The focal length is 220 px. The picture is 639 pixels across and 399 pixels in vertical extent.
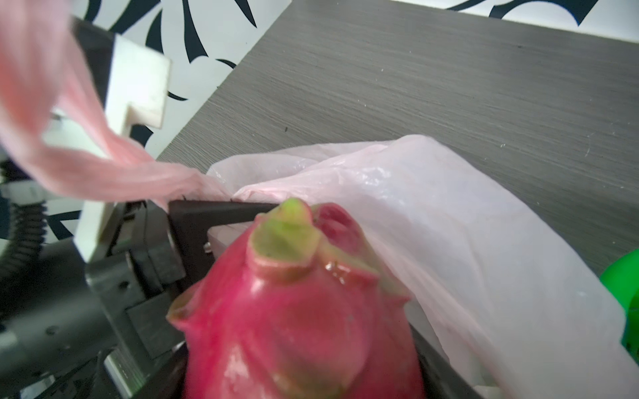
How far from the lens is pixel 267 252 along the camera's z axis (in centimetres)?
6.5

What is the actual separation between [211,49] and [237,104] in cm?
16.0

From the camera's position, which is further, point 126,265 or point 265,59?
point 265,59

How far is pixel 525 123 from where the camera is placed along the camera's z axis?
0.310 metres

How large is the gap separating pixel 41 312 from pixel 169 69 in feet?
0.371

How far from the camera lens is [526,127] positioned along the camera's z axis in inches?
12.12

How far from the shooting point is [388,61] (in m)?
0.391

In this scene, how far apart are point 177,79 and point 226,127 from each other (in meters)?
0.162

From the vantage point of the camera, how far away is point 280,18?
1.601ft

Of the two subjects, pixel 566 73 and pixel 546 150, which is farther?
pixel 566 73

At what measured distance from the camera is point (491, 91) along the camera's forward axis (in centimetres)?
33.6

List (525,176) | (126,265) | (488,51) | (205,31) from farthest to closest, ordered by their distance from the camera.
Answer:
(205,31) > (488,51) > (525,176) > (126,265)

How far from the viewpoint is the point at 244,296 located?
0.063m

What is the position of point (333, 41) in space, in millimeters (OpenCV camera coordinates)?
(24, -283, 432)

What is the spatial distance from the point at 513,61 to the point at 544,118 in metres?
0.101

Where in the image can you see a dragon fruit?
(293,310)

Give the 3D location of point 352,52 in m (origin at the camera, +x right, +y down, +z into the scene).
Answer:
(0.058, -0.251, 0.414)

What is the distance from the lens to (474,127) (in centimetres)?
31.9
